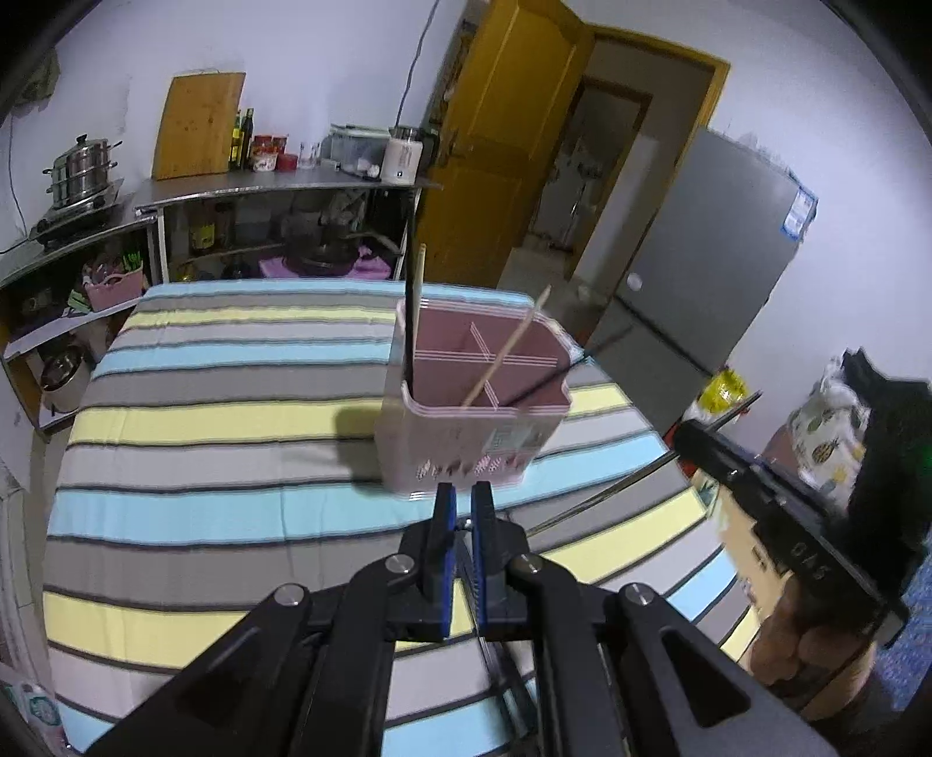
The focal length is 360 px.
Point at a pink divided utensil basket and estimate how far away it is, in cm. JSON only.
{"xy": [429, 440], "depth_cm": 26.5}
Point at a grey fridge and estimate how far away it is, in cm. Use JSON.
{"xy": [729, 224], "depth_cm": 80.9}
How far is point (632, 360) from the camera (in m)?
1.229
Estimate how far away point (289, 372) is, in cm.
36.5
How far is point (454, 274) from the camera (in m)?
1.951
